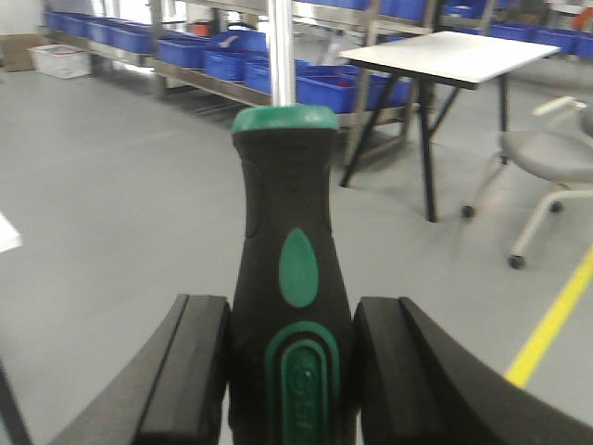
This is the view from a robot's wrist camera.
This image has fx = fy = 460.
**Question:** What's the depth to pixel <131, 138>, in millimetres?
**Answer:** 3070mm

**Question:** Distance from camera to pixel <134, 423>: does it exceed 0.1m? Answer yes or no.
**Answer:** No

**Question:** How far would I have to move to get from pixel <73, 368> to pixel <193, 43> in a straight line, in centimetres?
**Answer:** 301.1cm

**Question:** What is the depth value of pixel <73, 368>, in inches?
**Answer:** 55.0in

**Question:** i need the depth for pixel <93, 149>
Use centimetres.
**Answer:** 286.8cm

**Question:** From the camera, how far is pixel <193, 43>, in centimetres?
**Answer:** 377.9cm

